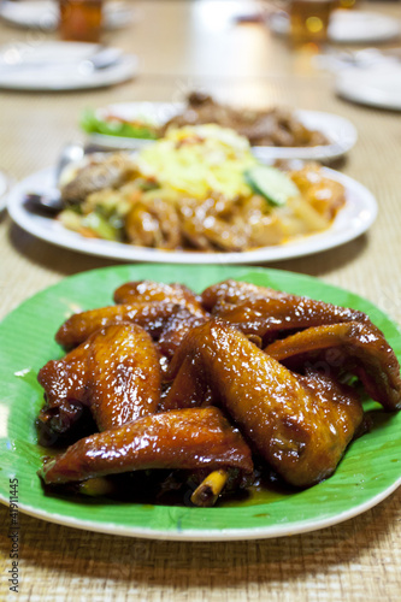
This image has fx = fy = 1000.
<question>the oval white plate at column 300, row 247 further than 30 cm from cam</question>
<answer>Yes.</answer>
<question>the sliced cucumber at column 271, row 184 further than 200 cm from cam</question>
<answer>No.</answer>
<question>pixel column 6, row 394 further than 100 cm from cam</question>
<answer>No.</answer>
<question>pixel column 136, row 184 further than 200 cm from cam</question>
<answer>No.</answer>
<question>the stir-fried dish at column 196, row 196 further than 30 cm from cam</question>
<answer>Yes.</answer>
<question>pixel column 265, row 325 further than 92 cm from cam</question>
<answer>No.</answer>
